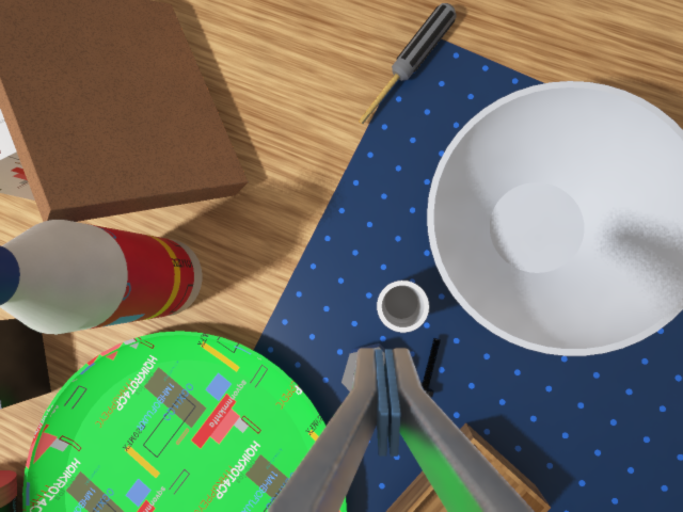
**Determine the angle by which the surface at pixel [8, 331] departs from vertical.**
0°

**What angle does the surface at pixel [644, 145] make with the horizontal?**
56°

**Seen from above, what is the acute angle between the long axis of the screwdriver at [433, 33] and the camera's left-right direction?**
51°

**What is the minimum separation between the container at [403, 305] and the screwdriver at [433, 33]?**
0.127 m

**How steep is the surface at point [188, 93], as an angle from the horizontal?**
48°

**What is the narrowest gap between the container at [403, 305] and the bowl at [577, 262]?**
0.016 m

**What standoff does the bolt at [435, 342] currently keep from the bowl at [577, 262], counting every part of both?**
0.051 m

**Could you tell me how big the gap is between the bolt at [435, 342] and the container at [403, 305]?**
0.020 m

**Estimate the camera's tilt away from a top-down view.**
7°

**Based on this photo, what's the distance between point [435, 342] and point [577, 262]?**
0.119 m

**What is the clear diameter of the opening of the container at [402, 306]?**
0.028 m

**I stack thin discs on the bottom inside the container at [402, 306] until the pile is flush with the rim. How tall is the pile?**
0.051 m

